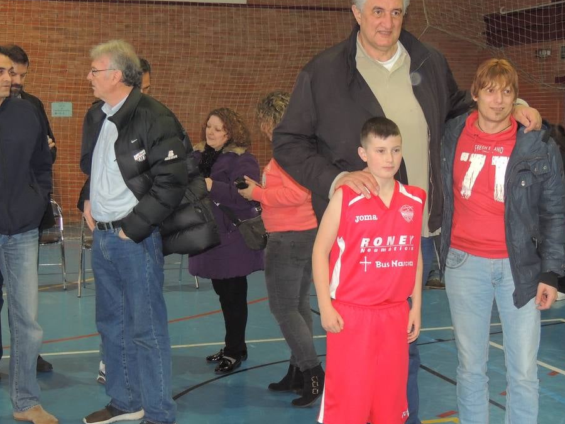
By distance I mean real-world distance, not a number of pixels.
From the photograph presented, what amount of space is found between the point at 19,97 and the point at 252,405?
7.57ft

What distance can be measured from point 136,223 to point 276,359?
7.05 ft

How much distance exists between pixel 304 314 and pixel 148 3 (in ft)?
33.3

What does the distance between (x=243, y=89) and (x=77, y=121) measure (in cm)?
293

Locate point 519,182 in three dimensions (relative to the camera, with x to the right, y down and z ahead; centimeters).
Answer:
(101, -12, 353)

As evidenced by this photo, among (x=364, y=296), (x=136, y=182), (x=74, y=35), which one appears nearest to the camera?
(x=364, y=296)

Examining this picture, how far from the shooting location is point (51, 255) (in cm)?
1096

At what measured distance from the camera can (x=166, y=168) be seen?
13.6ft

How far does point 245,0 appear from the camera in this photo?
14.4 m

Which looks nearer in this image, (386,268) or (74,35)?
(386,268)

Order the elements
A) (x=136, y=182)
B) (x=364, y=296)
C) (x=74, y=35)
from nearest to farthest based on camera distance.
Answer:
1. (x=364, y=296)
2. (x=136, y=182)
3. (x=74, y=35)

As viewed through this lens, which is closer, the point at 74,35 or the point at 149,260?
the point at 149,260

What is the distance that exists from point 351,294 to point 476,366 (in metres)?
0.79

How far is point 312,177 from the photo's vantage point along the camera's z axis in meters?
3.57

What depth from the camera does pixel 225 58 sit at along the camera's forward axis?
575 inches

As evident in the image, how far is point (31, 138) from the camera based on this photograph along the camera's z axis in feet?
14.9

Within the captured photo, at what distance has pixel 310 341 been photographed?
4.94m

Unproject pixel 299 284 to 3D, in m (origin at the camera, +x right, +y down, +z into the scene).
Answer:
(0.10, 0.43, 4.91)

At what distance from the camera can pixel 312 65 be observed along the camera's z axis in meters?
3.70

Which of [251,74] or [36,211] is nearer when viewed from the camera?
[36,211]

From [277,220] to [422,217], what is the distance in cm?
144

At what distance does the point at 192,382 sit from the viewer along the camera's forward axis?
5352 mm

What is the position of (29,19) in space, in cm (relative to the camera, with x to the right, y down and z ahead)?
(-417, -317, 1366)
